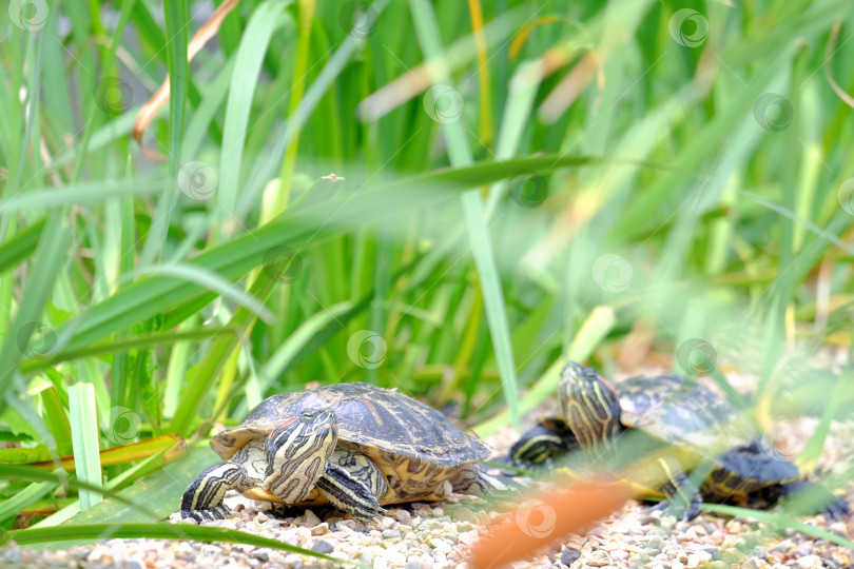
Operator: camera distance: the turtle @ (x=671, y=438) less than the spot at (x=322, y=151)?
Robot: yep
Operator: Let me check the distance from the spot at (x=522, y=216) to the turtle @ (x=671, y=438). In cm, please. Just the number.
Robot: 30.8
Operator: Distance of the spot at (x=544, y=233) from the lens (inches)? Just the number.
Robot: 38.9
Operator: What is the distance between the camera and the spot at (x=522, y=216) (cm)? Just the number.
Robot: 98.6
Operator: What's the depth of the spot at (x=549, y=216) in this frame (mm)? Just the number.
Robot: 982
